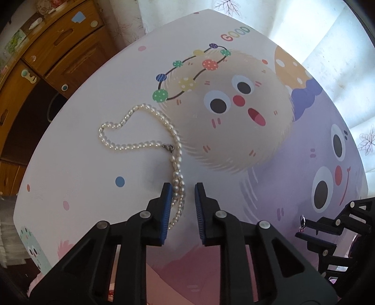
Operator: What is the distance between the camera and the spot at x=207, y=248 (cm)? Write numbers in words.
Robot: twelve centimetres
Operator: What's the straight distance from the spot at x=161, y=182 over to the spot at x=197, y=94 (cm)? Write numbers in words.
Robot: ten centimetres
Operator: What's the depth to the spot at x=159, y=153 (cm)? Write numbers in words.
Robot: fourteen centimetres
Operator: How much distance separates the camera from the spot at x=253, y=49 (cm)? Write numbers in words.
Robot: seventeen centimetres
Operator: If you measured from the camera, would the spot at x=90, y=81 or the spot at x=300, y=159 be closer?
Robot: the spot at x=300, y=159
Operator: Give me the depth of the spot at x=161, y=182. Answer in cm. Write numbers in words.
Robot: thirteen centimetres
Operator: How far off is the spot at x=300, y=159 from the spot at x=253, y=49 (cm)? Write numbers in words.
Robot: eighteen centimetres
